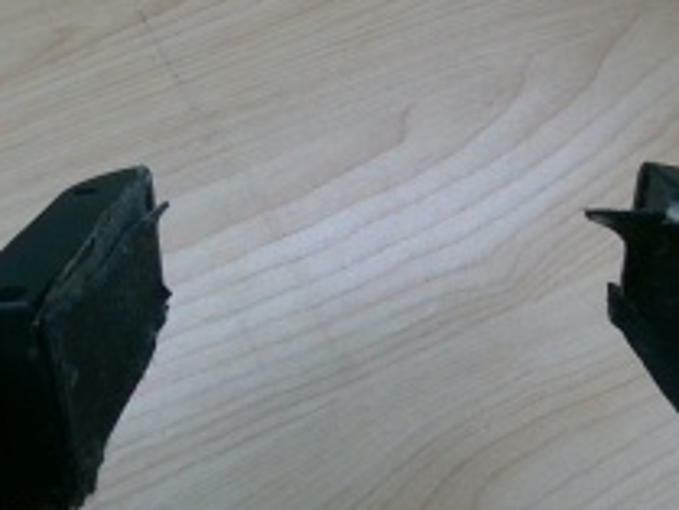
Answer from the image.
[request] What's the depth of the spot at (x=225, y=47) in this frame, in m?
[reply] about 0.270m
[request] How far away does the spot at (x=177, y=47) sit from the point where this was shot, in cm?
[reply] about 27.0cm
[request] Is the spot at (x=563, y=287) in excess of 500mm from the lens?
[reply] no
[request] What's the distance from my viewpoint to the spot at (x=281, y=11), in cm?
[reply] about 28.1cm
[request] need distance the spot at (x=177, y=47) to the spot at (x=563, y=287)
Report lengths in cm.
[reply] about 16.8cm
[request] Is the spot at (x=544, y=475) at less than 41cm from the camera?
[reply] yes
